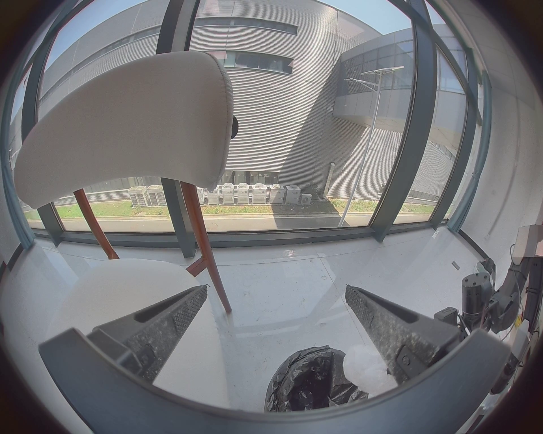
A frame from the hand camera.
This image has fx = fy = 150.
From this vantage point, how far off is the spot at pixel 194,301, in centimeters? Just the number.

8

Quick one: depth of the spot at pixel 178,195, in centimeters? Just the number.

59

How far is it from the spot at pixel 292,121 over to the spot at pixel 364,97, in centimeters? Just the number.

48

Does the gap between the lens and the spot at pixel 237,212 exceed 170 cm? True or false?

false

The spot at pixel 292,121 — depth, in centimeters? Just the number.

66

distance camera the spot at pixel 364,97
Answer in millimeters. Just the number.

605

